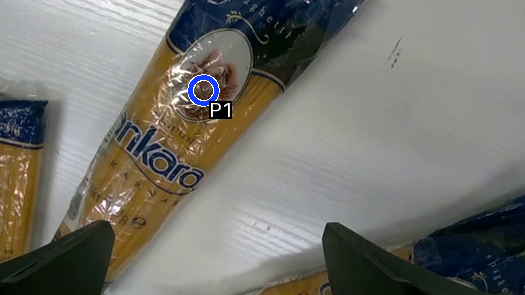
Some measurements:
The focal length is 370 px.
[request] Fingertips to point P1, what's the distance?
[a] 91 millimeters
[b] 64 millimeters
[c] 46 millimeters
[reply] a
